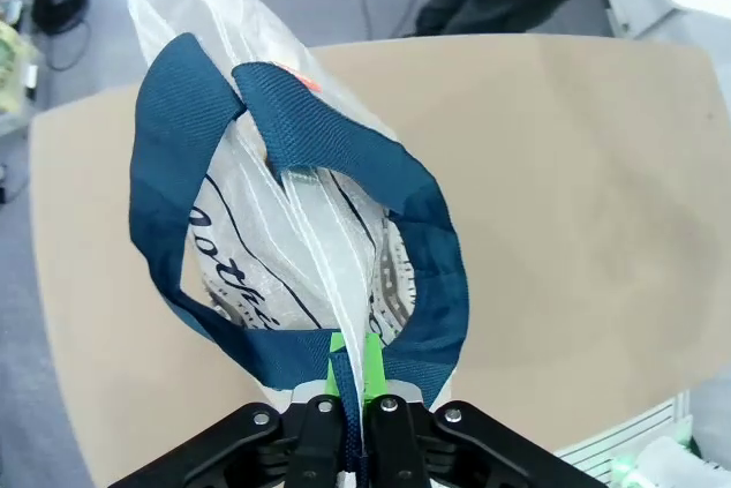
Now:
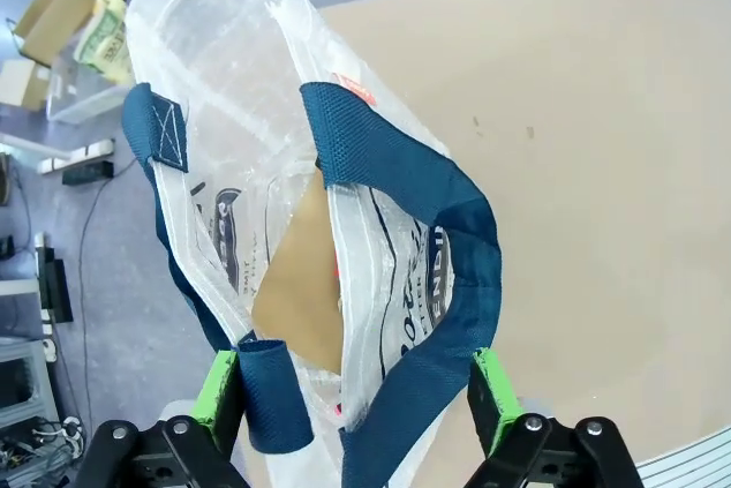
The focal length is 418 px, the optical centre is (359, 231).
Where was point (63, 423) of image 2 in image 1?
out of view
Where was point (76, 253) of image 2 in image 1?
out of view
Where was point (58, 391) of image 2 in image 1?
out of view
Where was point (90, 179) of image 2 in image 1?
out of view
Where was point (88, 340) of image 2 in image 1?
out of view
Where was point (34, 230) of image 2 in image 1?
out of view
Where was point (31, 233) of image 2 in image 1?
out of view
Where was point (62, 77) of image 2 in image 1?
out of view
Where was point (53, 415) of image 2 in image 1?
out of view
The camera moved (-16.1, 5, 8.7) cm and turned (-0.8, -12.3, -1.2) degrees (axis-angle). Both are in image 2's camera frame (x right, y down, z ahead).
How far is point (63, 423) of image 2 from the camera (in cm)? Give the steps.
In image 1: out of view, so can't triangulate
Estimated depth ≈ 125.8 cm
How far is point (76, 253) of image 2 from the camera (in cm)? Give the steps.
In image 1: out of view, so can't triangulate
Estimated depth ≈ 135.3 cm
